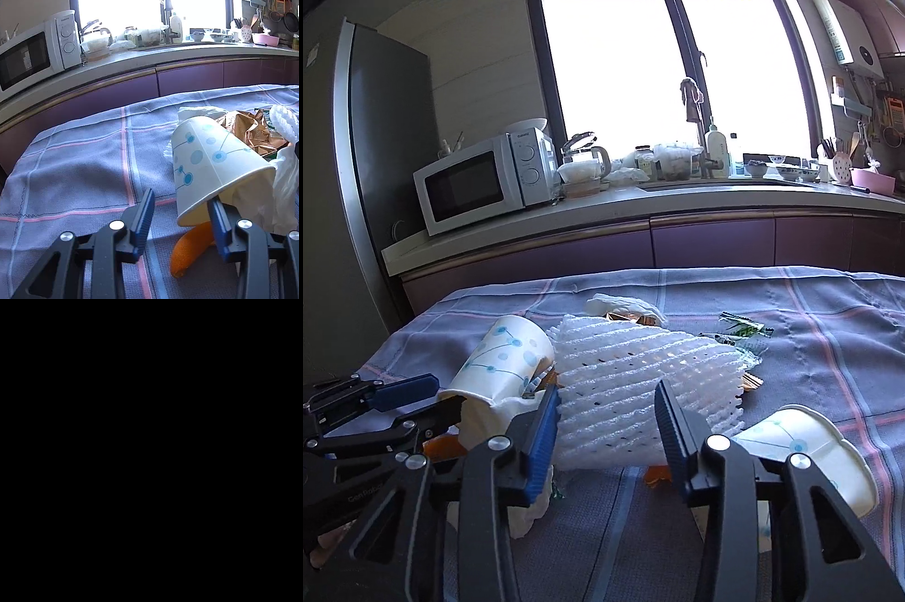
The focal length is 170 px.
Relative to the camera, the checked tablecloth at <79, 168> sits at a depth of 193 mm.
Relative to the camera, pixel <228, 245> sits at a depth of 61 mm.
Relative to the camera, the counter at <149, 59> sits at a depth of 530 mm.
